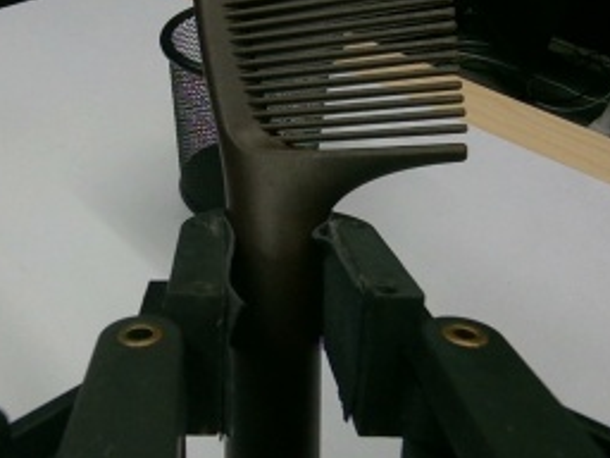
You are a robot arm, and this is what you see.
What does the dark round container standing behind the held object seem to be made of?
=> It seems to be made of metal mesh.
Which one's further back, the cup at [196, 118] or pixel [249, 437]?
=> cup at [196, 118]
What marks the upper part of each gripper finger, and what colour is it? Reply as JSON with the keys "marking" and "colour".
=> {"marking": "round ring with a hole", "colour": "brass"}
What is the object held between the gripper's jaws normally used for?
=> It is a comb, normally used for combing and detangling hair.
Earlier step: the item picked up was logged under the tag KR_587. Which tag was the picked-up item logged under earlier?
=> It was logged under the tag KR_587.
